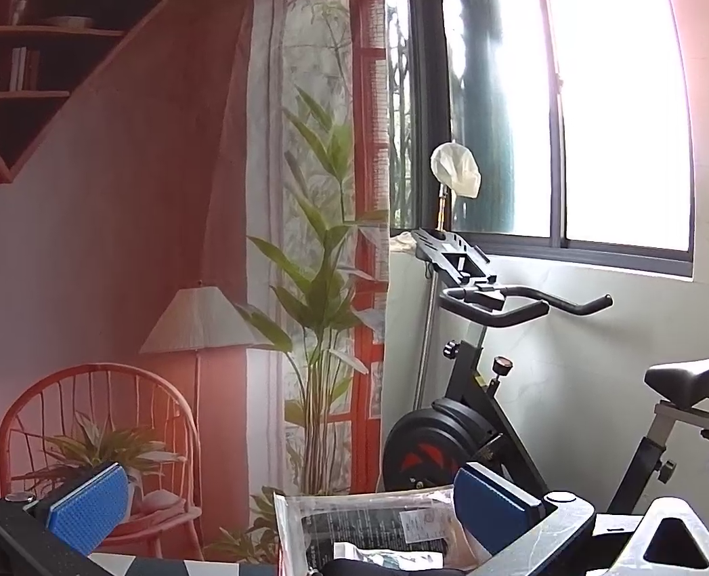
Input: Say how far the patterned tabletop seen at (190, 574) is from the surface at (36, 438). (Unit: centimetres) Answer in a sentence.
Output: The real-world distance between the patterned tabletop seen at (190, 574) and the surface at (36, 438) is approximately 37.4 centimetres.
Input: Find the distance between the patterned tabletop seen at (190, 574) and the camera. (Unit: centimetres) Answer in a sentence.
Output: From the look of it, the patterned tabletop seen at (190, 574) is 70.1 centimetres from the camera.
Input: how far is it the surface at (591, 385) to the surface at (226, 251)
(Unit: centimetres) Answer in a sentence.
Output: The 3D distance between the surface at (591, 385) and the surface at (226, 251) comes to 109.0 centimetres.
Input: Straight-line distance, the surface at (163, 526) to the surface at (601, 360)? (Unit: centimetres) Answer in a sentence.
Output: The distance separating the surface at (163, 526) and the surface at (601, 360) is roughly 123.5 centimetres.
Input: So how far away from us is the surface at (370, 318) in this picture? (Unit: centimetres) Answer in a sentence.
Output: From the lens, the surface at (370, 318) is about 122.7 centimetres away.
Input: Can you tell me whether the surface at (36, 438) or the surface at (591, 385) is closer to the camera? Answer in a sentence.
Output: Of the surface at (36, 438) and the surface at (591, 385), the lower depth value goes to the surface at (36, 438).
Input: Let me know the depth of the surface at (163, 526). (Unit: centimetres) Answer in a sentence.
Output: In camera coordinates, the surface at (163, 526) has a depth of 92.3 centimetres.
Input: If you measured straight from the surface at (370, 318) to the surface at (39, 217) with a ruler, what would you get? (Unit: centimetres) Answer in a sentence.
Output: Measured point to point, the surface at (370, 318) and the surface at (39, 217) are 77.8 centimetres apart.
